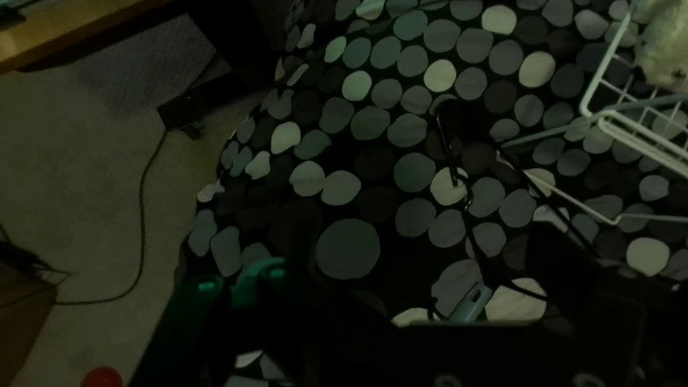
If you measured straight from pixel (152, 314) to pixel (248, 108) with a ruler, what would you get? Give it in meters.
~0.774 m
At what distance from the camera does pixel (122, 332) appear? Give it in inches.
Estimated at 52.9 in.
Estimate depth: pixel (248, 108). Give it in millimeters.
That's 1317 mm.
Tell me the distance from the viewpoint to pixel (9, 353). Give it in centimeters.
About 120.2 cm.
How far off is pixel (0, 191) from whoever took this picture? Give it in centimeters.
Around 129.9 cm.
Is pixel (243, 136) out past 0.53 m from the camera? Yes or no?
Yes
